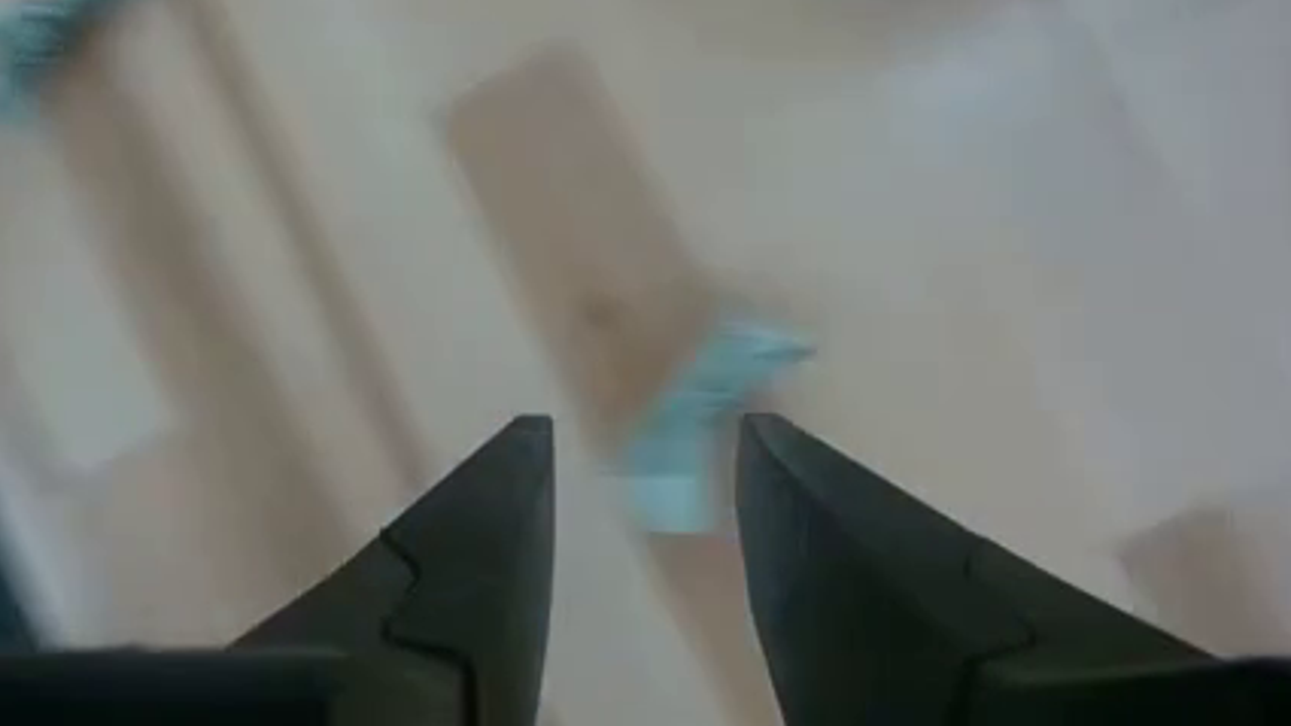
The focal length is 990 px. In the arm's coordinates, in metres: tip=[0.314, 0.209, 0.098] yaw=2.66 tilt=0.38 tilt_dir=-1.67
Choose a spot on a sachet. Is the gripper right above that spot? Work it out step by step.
Sachet: pixel (700, 405)
Where the gripper would land: (674, 363)
Offset right in the image ≈ 0.006 m
Offset up in the image ≈ -0.008 m
Image right, in the arm's axes = (cos(yaw), sin(yaw)) = (cos(2.66), sin(2.66)) = (-0.886, 0.463)
Image up, in the arm's axes = (-sin(yaw), cos(yaw)) = (-0.463, -0.886)
Move = offset right × image right + offset up × image up = 0.006 × (-0.886, 0.463) + (-0.008) × (-0.463, -0.886) = (-0.002, 0.010) m
Target = tip + move = (0.314, 0.209) + (-0.002, 0.010) = (0.312, 0.219) m
Length of the move = √((-0.002)² + 0.010²) = 0.010 m
Lined up (within 0.02 m)? 0.010 < 0.02, so yes
